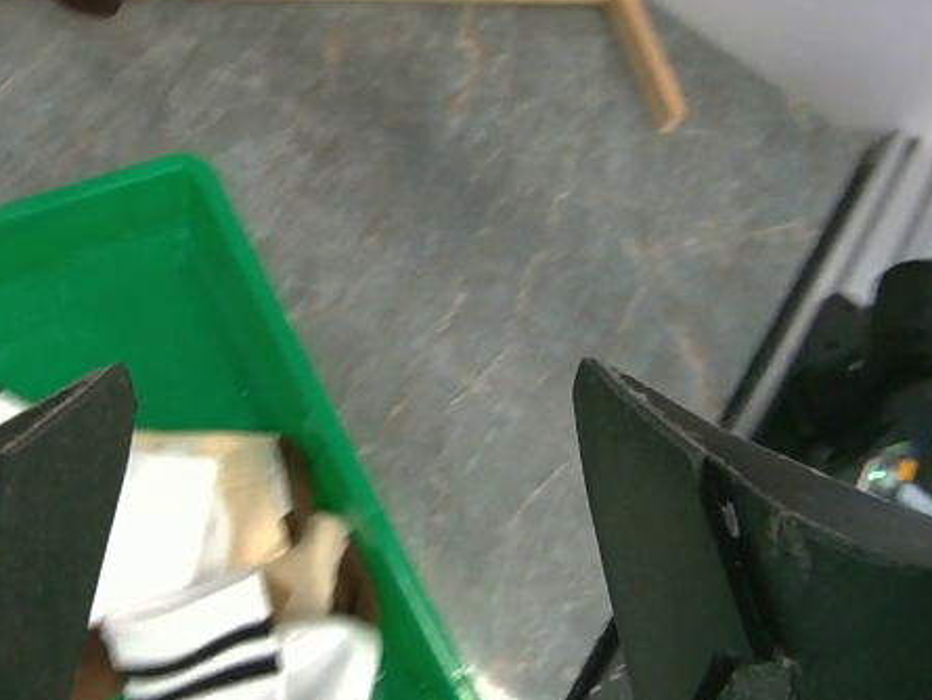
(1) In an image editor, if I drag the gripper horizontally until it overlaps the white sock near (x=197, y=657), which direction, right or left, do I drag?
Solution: left
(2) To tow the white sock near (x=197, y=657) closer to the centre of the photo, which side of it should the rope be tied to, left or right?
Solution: right
